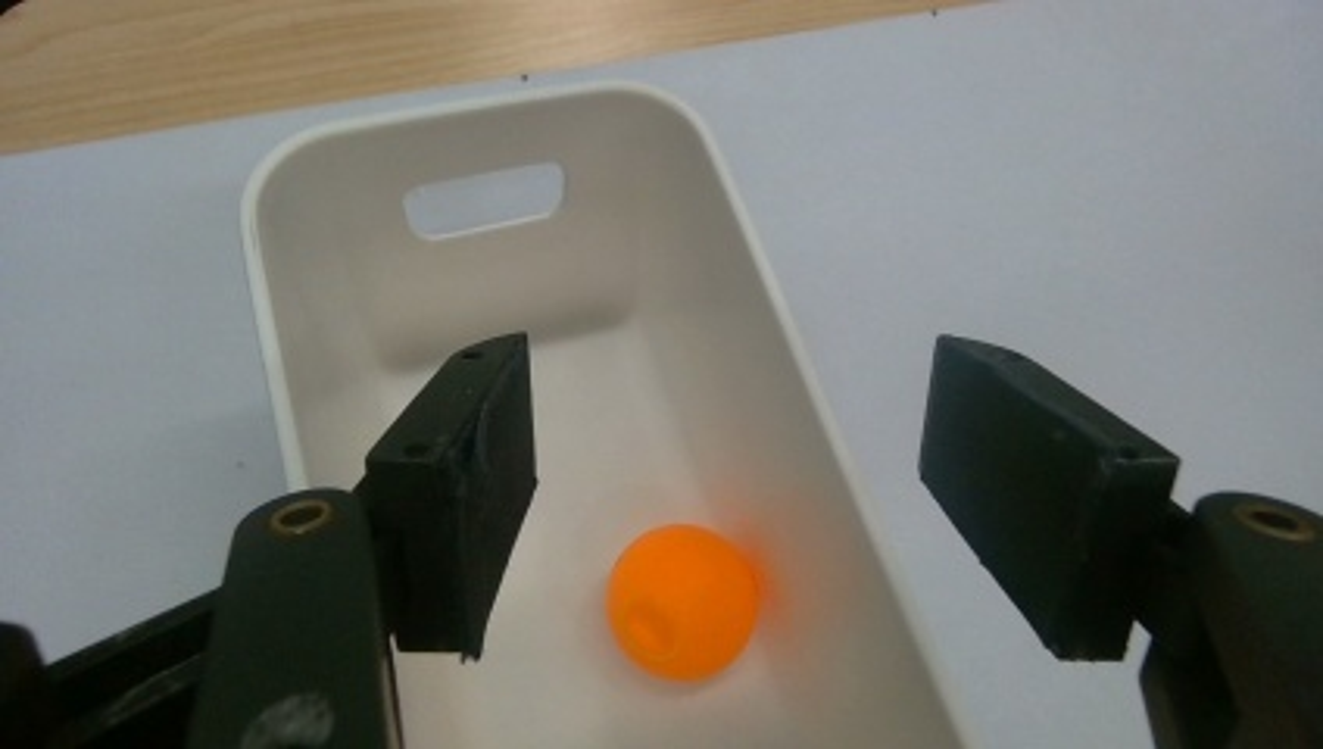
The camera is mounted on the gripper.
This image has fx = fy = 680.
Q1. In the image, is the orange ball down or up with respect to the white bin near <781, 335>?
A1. down

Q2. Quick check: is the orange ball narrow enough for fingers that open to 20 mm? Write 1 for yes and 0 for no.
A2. 0

